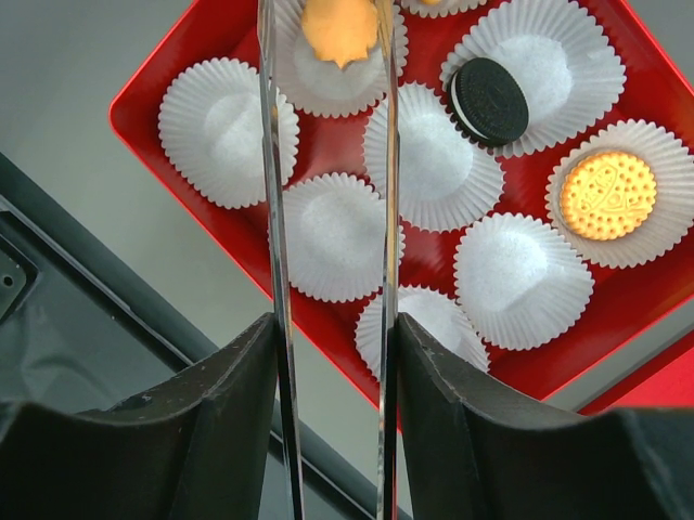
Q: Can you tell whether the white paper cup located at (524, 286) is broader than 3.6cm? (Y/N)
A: Y
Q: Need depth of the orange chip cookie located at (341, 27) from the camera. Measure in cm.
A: 22
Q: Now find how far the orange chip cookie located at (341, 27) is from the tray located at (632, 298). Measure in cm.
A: 20
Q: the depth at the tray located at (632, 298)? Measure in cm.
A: 22
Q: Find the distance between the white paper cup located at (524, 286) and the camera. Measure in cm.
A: 25
